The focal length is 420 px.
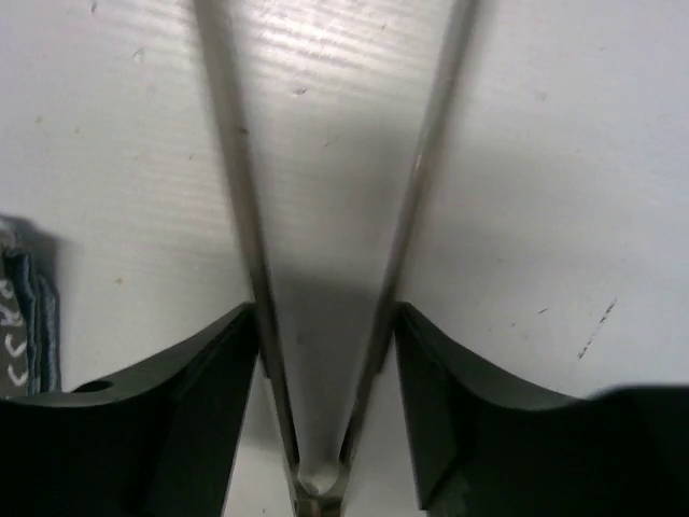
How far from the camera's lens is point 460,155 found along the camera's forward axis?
0.131 metres

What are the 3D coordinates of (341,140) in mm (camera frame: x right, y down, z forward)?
(-1, -38, 129)

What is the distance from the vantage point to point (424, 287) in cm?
14.6

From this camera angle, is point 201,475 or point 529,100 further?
point 529,100

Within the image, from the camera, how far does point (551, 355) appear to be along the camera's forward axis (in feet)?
0.515

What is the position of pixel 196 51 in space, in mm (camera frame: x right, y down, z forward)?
(-43, -61, 120)

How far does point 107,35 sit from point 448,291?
0.429ft

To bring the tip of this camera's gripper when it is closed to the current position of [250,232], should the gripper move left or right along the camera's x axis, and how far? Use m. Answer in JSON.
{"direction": "left", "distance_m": 0.025}

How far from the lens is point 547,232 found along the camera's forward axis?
0.140m

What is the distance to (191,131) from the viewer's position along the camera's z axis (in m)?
0.128

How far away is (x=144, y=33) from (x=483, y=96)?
100 mm

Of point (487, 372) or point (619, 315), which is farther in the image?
point (619, 315)

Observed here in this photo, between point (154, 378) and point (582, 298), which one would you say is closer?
point (154, 378)

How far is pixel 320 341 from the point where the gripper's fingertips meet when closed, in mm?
12

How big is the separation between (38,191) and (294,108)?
86mm

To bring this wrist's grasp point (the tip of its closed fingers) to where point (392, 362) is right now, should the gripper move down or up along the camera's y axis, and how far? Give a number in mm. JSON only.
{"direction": "down", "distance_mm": 20}

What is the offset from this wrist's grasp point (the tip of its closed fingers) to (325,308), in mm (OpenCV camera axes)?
(0, -1, -1)

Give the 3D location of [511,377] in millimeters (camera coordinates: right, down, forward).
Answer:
(34, 23, 84)

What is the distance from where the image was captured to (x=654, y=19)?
119 millimetres

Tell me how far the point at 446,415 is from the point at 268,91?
0.100 metres

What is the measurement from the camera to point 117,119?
4.96 inches

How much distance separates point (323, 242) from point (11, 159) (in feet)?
0.330

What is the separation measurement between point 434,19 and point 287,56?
4.3 centimetres

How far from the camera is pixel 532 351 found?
6.15 inches

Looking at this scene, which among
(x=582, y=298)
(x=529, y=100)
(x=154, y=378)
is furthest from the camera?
(x=582, y=298)

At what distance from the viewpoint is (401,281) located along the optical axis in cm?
14.6

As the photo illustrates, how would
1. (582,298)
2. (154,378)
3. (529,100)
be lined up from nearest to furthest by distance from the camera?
(154,378) → (529,100) → (582,298)
